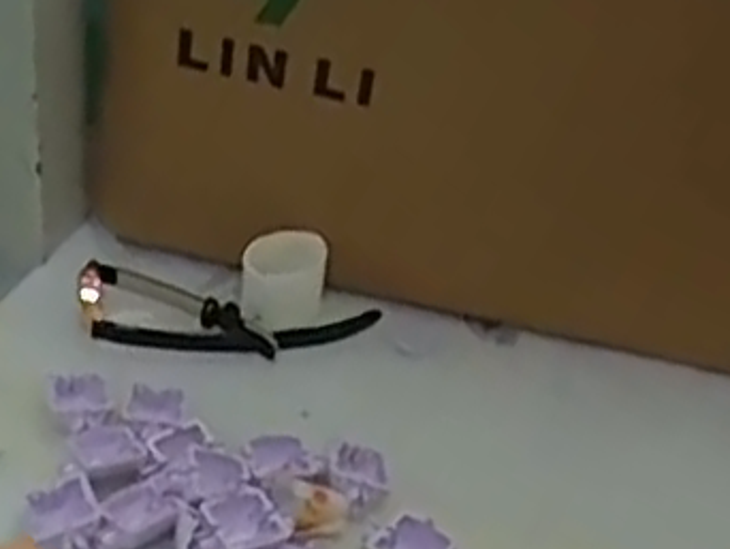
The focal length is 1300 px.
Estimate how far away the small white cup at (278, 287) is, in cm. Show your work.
Opposite edges: (283, 229), (283, 328)
Physical size ≈ 3.6 cm
Size in pixels = 328 - 229 = 99 px
Distance = focal length × physical size / size in pixels = 1300 × 3.6 / 99 = 47.3 cm
